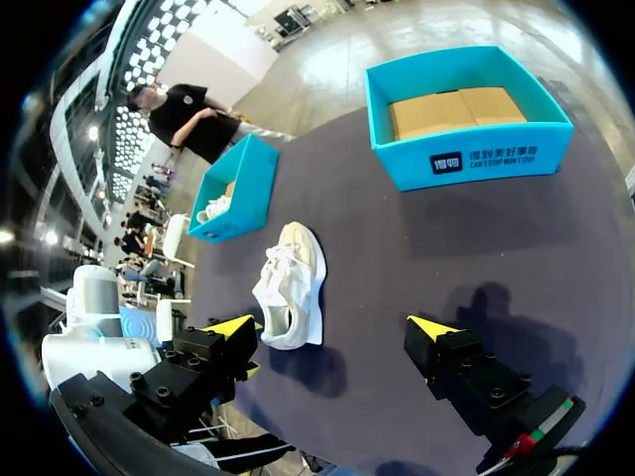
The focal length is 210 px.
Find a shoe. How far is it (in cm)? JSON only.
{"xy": [285, 292], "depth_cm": 37.0}
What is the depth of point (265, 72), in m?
4.133
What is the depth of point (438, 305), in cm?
31.1
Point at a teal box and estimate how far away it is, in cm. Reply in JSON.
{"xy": [497, 151], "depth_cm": 22.9}
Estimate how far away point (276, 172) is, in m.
0.677
